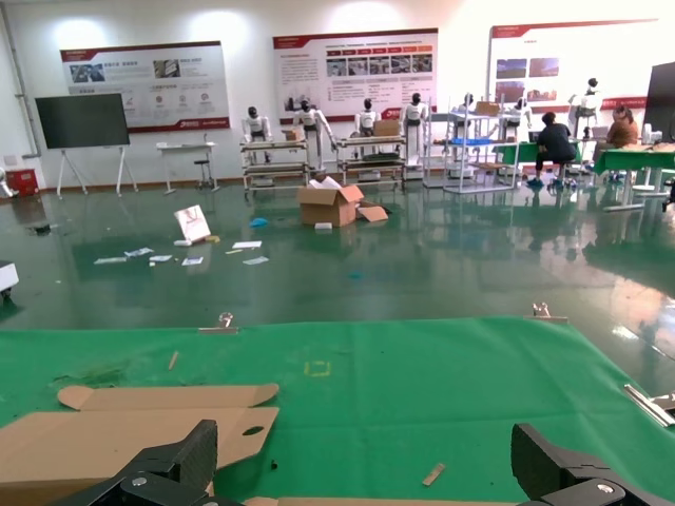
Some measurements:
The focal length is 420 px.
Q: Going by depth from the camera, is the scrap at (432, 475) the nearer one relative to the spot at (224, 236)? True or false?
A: true
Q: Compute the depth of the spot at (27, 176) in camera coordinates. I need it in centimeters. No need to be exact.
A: about 647 cm
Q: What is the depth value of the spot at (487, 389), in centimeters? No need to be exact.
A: about 56 cm
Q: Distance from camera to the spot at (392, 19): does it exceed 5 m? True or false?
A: true
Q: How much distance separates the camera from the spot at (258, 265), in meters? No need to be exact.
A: about 3.55 m
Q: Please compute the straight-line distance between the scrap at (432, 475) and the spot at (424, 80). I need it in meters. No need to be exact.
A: about 7.14 m
